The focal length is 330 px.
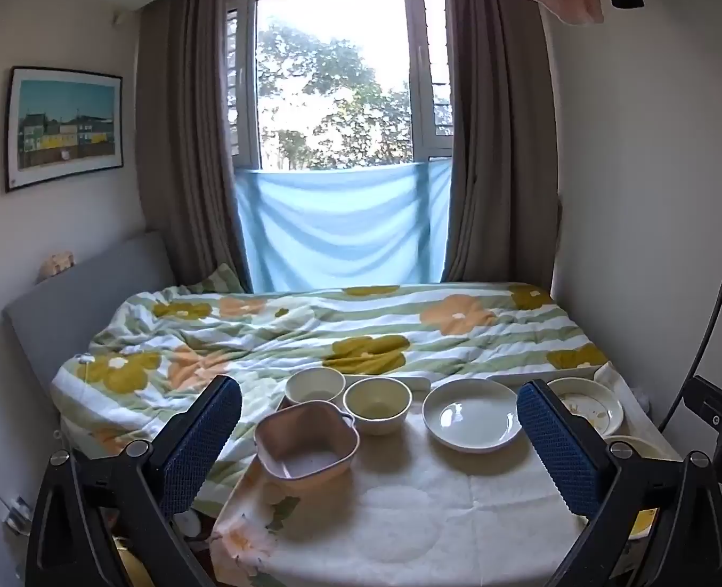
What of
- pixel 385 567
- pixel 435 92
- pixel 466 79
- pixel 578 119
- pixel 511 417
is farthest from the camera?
pixel 435 92

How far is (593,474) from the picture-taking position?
0.189 ft

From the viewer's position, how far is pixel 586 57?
0.814 meters

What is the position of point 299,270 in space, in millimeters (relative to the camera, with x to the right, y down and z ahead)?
(-346, -131, 1816)

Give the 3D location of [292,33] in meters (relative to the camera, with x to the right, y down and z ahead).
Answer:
(-0.407, -1.429, 1.375)

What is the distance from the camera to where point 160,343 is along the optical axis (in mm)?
1044

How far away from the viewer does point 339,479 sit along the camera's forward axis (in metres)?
0.430

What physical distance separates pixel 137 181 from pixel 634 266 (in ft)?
7.597

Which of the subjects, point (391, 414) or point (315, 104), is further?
point (315, 104)

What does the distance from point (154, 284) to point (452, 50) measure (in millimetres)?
1847

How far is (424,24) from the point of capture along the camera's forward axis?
1290 mm

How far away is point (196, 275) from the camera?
1733 millimetres

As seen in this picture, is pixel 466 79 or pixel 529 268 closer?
pixel 466 79

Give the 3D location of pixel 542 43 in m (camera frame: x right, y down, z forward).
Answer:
(0.866, -1.231, 1.075)

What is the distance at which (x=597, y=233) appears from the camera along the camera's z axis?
1043 millimetres

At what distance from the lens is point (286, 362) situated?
3.486 ft

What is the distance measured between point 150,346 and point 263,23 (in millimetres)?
1764

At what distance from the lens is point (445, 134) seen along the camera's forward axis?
59.93 inches

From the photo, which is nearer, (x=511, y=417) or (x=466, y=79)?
(x=511, y=417)

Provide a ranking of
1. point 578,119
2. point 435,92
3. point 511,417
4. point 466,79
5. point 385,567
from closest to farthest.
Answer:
1. point 385,567
2. point 511,417
3. point 578,119
4. point 466,79
5. point 435,92

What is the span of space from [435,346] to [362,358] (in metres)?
0.249

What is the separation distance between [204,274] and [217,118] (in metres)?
0.858

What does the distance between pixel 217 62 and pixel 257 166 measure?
64.2 cm
